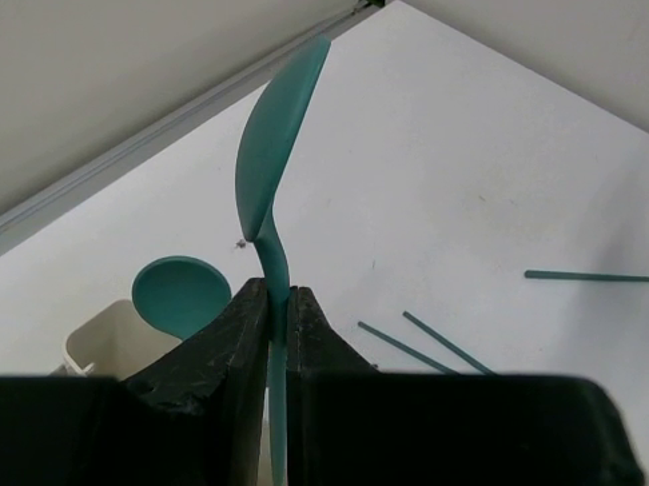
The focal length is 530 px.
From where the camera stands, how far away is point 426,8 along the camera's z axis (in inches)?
32.65

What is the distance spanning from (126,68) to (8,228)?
19.3cm

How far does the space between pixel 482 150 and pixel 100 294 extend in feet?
1.53

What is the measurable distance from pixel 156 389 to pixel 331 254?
444 millimetres

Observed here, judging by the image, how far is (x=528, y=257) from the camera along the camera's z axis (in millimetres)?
560

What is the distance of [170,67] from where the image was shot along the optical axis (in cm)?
56.6

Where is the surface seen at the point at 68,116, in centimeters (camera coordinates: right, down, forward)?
(-24.7, -12.2, 49.2)

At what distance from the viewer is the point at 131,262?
1.546ft

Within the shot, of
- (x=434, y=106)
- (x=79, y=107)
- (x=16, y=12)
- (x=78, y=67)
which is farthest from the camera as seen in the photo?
(x=434, y=106)

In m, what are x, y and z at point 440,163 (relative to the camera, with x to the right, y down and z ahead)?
(0.135, -0.093, 0.621)

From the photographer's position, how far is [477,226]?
0.57 metres

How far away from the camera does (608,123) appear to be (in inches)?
28.66

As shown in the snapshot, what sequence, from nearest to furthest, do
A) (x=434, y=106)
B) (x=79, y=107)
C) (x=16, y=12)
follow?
(x=16, y=12), (x=79, y=107), (x=434, y=106)

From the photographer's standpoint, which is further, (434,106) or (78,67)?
(434,106)

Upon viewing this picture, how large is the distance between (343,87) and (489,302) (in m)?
0.33

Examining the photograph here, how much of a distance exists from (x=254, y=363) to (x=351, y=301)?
1.299 ft

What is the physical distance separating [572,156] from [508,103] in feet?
0.37

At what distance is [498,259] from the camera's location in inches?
21.72

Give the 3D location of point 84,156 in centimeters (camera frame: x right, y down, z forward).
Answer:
(-25.4, -9.1, 54.2)

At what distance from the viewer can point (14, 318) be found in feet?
1.38

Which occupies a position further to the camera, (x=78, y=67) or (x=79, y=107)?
(x=79, y=107)

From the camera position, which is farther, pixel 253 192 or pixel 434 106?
pixel 434 106

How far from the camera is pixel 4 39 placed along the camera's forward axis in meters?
0.39
